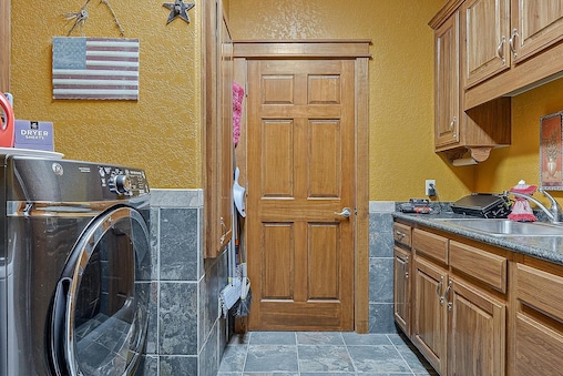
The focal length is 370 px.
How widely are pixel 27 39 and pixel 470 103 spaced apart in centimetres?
241

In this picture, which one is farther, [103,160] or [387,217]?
[387,217]

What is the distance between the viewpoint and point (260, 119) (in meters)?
2.84

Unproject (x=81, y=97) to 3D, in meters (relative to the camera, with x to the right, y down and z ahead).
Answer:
(-0.88, -0.40, 1.63)

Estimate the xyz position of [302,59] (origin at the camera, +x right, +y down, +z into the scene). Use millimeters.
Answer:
(154, -981, 2847)

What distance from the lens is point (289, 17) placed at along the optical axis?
2.85m

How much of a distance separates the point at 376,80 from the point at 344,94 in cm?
27

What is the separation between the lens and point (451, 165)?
288cm

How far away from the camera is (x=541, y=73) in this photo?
1664mm

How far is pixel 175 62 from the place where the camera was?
1.63 metres

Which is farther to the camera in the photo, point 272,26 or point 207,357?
point 272,26

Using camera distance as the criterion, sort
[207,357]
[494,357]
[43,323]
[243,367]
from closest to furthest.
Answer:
[43,323]
[494,357]
[207,357]
[243,367]

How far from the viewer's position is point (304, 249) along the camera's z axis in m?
2.86

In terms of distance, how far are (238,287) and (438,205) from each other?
1.62 m

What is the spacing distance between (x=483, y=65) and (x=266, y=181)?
159 centimetres

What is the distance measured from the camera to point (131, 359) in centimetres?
128

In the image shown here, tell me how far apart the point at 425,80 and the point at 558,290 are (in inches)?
82.9

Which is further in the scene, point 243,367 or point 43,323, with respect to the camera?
point 243,367

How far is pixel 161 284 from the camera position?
1613 mm

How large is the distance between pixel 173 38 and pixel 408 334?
7.31ft

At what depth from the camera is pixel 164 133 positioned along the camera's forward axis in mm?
1639

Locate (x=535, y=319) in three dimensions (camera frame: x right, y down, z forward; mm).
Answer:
(837, 435, 1230)

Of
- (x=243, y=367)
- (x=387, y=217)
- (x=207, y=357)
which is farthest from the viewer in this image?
(x=387, y=217)
